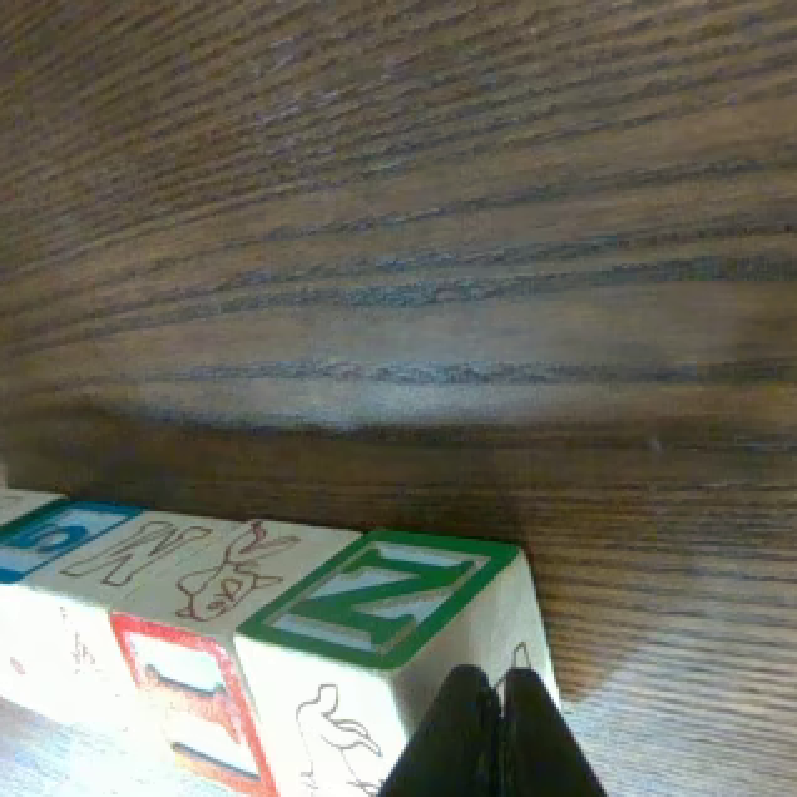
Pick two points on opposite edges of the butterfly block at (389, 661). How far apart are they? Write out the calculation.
Physical span: about 4.3 cm
Edge pixels: (264, 742), (530, 571)
Span in the image = sqrt((530 - 264)^2 + (742 - 571)^2) = 316 px
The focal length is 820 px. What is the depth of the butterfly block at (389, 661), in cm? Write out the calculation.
Distance from the camera = focal length * physical span / span in the image = 820 * 4.3 / 316 = 11.2 cm
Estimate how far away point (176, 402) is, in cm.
14.8
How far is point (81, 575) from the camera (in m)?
0.14
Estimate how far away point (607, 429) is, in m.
0.10
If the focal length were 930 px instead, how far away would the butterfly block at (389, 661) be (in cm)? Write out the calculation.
Distance from the camera = focal length * physical span / span in the image = 930 * 4.3 / 316 = 12.7 cm
